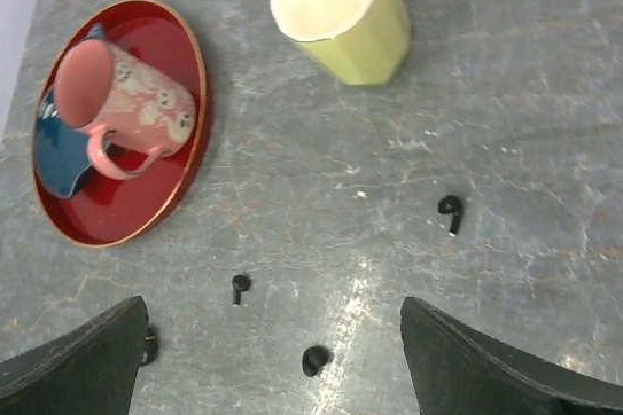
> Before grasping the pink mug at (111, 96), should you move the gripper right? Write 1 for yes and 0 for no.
0
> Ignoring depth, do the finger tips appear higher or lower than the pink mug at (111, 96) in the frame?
lower
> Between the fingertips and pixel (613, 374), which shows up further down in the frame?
pixel (613, 374)
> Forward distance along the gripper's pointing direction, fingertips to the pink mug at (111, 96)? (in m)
0.274 metres
